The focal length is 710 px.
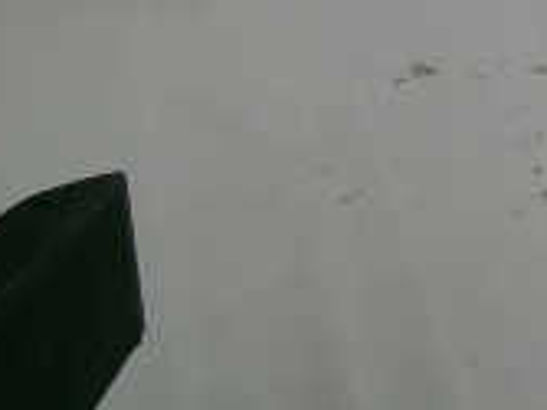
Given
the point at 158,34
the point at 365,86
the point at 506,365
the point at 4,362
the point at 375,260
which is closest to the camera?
the point at 4,362

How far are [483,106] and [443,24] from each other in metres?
0.04

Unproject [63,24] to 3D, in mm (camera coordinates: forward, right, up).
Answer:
(274, -75, 66)

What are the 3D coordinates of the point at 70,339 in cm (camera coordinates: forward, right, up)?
(8.3, -2.1, -1.4)

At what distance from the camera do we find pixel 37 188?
0.24m

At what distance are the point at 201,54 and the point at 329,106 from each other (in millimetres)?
52

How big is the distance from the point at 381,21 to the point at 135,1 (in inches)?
3.65

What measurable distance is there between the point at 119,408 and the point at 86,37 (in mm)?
136

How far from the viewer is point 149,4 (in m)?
0.28

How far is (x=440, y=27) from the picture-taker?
0.26m

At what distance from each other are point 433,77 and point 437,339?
0.320ft

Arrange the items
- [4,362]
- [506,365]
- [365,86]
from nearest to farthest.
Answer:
[4,362] → [506,365] → [365,86]

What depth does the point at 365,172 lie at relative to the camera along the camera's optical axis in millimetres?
229

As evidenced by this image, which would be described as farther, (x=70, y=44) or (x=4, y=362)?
(x=70, y=44)

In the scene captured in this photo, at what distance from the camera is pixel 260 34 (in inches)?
10.40

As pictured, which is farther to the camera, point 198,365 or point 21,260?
point 198,365

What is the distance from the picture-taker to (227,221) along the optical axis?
225 millimetres

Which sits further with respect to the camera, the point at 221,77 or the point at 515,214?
the point at 221,77

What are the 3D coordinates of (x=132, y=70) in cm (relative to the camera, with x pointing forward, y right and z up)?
(26.0, -4.8, 4.7)

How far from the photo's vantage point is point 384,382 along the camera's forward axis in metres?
0.19

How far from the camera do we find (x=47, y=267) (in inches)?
3.10

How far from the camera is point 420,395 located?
19.1 cm

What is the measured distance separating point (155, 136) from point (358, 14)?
0.09 metres
